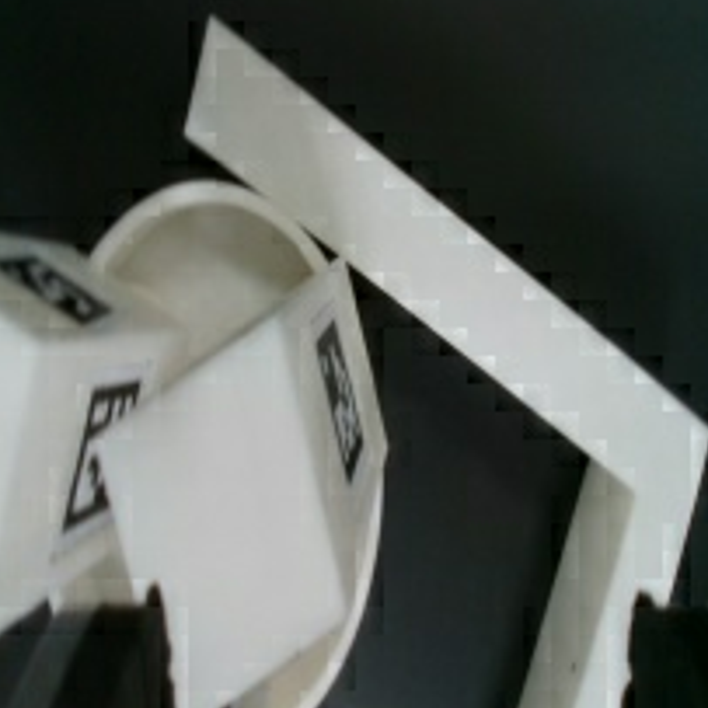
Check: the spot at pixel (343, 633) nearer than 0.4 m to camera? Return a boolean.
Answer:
true
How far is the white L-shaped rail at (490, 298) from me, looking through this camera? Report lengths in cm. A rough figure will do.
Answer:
17 cm
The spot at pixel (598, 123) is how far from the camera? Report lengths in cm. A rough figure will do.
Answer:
19 cm
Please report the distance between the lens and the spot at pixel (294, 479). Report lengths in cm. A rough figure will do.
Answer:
10 cm
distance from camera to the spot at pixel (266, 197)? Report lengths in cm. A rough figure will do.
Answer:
16 cm
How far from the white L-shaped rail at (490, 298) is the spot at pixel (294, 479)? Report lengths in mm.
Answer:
86 mm
